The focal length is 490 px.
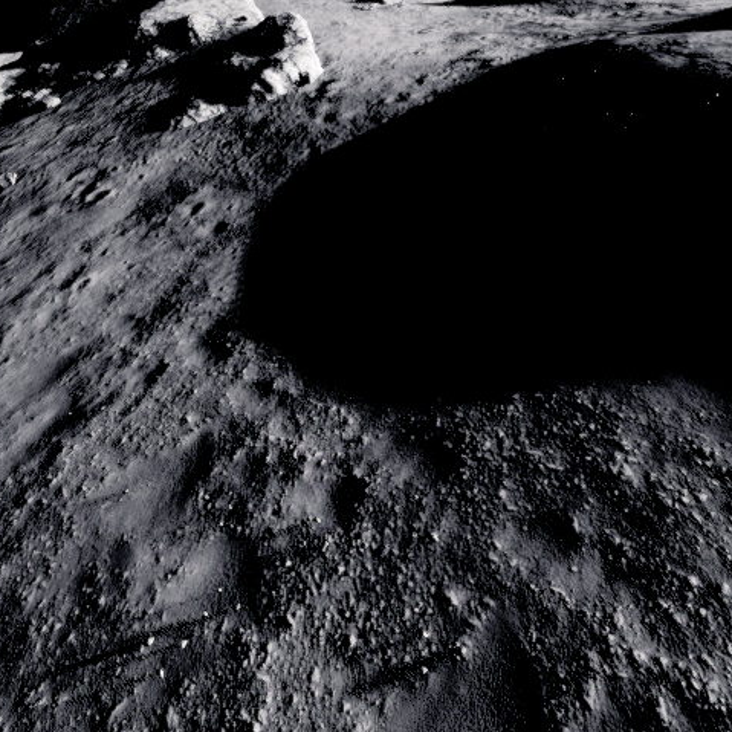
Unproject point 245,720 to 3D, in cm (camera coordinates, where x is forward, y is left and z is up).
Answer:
(356, 89, -263)

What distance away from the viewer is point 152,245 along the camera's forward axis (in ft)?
39.2

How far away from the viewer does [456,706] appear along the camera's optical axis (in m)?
3.32

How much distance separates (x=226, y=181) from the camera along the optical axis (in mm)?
14637

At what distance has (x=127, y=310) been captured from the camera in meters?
9.44

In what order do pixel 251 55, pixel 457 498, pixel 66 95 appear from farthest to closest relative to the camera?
pixel 66 95
pixel 251 55
pixel 457 498

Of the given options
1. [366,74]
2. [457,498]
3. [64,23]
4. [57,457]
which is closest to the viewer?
[457,498]

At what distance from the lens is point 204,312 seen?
28.7 ft

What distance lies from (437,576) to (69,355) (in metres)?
7.48

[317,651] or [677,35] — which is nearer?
[317,651]

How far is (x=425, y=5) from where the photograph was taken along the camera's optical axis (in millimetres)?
37146

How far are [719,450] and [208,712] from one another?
4750mm

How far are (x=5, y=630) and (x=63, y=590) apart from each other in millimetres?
576

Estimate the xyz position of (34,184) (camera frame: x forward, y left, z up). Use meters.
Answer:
(17.82, 11.89, 6.48)

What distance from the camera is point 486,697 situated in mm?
3305

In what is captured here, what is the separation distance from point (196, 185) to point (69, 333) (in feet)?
24.4

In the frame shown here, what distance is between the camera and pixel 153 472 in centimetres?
577

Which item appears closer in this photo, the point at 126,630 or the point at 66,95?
the point at 126,630

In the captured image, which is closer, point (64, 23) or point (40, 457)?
point (40, 457)

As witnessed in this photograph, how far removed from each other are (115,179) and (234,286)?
34.1ft

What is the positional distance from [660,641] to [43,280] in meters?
13.0

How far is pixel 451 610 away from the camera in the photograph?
3.82 m

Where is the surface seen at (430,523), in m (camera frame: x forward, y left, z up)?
(4.48, -0.59, -1.46)
